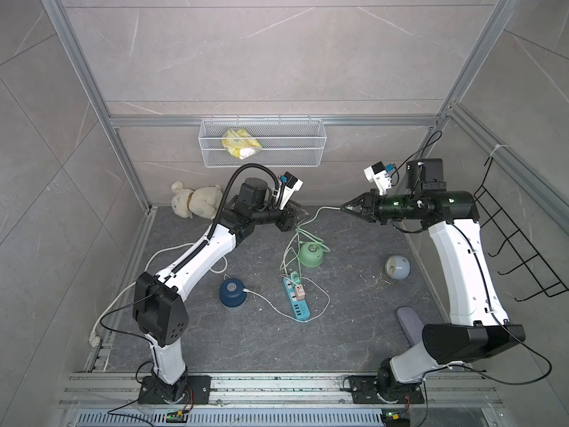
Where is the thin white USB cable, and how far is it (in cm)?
(327, 294), 93.9 cm
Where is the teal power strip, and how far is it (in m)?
(301, 311), 0.876 m
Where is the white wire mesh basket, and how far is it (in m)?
(279, 146), 0.906 m
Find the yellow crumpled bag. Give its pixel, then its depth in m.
(238, 142), 0.866 m
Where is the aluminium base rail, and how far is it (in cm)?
(89, 399), 74.2 cm
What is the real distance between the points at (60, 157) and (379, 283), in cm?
112.6
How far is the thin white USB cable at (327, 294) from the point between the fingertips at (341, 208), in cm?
38.5
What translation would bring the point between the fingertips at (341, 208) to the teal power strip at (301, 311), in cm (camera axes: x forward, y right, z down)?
18.4, -7.8, 33.4
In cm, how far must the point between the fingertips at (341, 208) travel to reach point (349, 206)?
2.2
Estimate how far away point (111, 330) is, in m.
0.48
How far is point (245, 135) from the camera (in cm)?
90.9
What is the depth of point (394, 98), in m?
0.90
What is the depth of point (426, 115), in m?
0.94
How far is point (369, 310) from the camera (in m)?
0.91
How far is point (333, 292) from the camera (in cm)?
95.4
